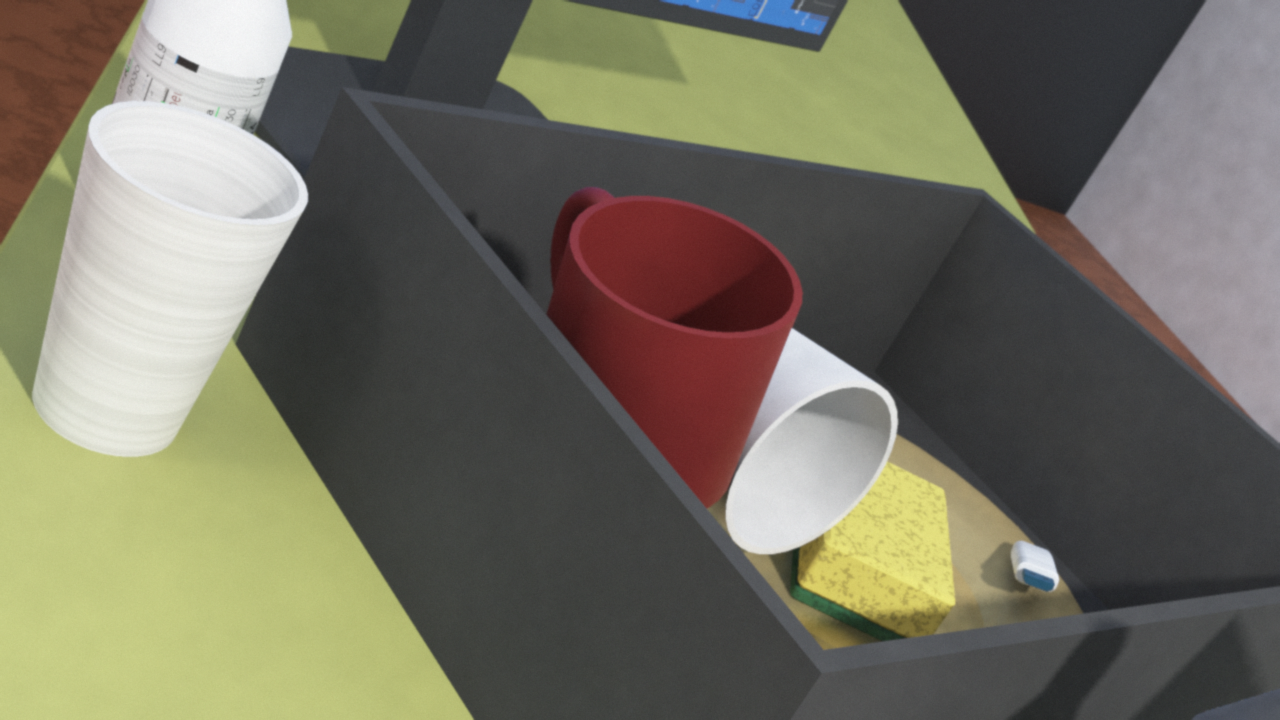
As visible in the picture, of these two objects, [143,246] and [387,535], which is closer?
[143,246]

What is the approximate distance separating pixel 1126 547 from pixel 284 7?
0.47 metres

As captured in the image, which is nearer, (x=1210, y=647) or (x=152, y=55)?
(x=1210, y=647)

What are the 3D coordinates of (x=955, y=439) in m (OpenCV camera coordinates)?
(0.167, 0.042, 0.898)

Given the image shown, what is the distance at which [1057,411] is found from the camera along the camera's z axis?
852 millimetres

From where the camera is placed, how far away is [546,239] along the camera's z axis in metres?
0.73

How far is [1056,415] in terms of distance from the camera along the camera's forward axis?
0.85m

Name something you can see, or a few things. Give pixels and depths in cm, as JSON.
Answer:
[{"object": "mug", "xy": [685, 286], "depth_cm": 61.7}, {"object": "cup", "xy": [157, 270], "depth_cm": 54.0}]

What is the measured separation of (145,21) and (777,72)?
2.470 feet

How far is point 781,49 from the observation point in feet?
4.66

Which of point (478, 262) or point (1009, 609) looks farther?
point (1009, 609)

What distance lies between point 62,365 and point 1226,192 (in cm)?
360.8

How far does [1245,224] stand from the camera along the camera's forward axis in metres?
3.75

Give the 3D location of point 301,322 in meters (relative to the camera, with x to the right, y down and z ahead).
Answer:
(-0.128, -0.014, 0.641)

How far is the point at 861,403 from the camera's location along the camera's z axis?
0.68m

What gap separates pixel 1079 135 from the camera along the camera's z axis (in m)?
4.14

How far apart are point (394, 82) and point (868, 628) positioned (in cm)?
39.4

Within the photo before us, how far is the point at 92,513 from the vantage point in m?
0.56
